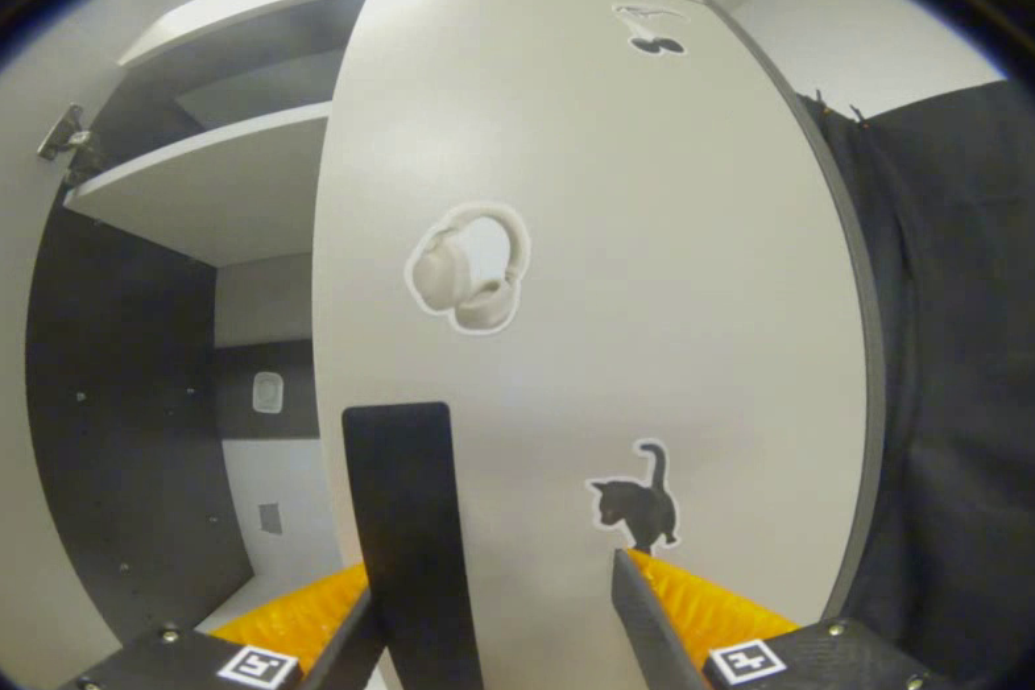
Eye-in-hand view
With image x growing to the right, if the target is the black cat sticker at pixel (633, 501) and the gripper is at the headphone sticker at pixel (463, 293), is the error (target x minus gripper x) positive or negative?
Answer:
positive
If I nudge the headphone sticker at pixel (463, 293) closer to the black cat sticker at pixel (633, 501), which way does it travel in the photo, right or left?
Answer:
right
